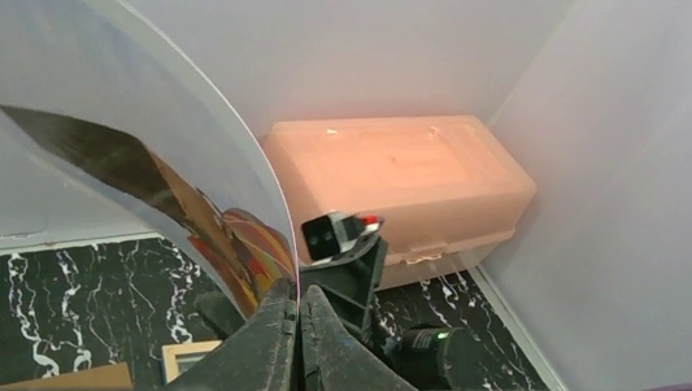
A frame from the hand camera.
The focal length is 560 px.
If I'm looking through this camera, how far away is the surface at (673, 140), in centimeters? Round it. 80
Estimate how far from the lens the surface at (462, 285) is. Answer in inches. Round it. 40
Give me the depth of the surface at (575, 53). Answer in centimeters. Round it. 92
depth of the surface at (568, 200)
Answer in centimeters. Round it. 94
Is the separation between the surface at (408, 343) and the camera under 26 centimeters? No.
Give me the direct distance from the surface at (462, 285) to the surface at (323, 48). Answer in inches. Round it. 19
